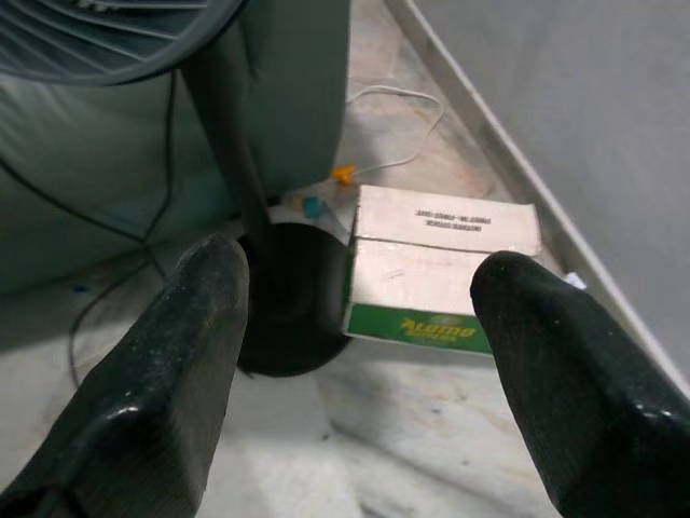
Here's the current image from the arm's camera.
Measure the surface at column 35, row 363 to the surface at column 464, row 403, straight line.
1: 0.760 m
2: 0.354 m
1
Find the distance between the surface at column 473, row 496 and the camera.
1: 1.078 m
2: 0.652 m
2
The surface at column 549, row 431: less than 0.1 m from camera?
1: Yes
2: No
1
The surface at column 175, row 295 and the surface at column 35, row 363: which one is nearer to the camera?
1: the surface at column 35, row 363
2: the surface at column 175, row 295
2
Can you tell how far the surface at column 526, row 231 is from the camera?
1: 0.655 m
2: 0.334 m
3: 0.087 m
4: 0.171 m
1
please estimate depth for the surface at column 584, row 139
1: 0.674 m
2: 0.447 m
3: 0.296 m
1
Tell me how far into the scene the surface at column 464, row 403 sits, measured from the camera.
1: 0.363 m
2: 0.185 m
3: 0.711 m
3
